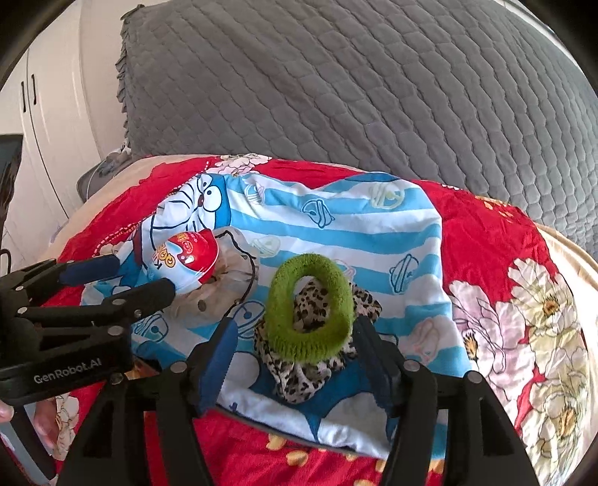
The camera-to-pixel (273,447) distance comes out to 11.8 centimetres.
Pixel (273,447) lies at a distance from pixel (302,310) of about 10.4 centimetres.
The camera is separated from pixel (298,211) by 25.6 centimetres.
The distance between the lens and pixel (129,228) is 27.9 centimetres.
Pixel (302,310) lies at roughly 16.2 centimetres from the camera.
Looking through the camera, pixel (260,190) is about 26.1 centimetres away.
